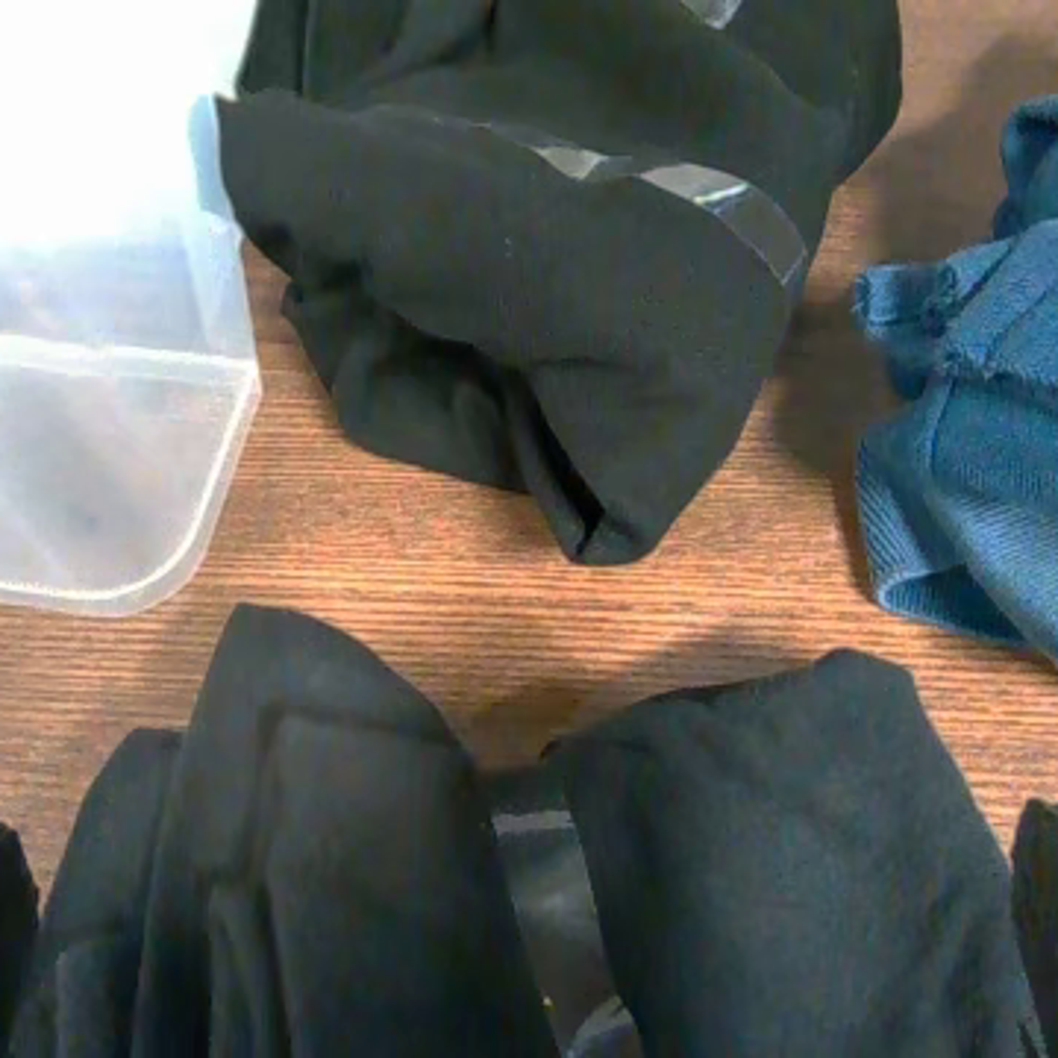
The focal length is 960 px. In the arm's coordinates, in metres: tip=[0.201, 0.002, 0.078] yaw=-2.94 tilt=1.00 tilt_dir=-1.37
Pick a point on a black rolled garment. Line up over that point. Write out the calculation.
Black rolled garment: at (521, 853)
Going straight down, the gripper lands at: (484, 971)
Offset right in the picture ≈ 0.006 m
Offset up in the picture ≈ 0.021 m
Picture right, in the arm's axes = (cos(yaw), sin(yaw)) = (cos(-2.94), sin(-2.94)) = (-0.980, -0.200)
Picture up, in the arm's axes = (-sin(yaw), cos(yaw)) = (0.200, -0.980)
Move = offset right · picture right + offset up · picture up = 0.006 · (-0.980, -0.200) + 0.021 · (0.200, -0.980) = (-0.002, -0.022) m
New position = tip + move = (0.201, 0.002) + (-0.002, -0.022) = (0.199, -0.020) m
Distance to move = √((-0.002)² + (-0.022)²) = 0.022 m
Lined up before the move (within 0.02 m)? 0.022 ≥ 0.02, so no
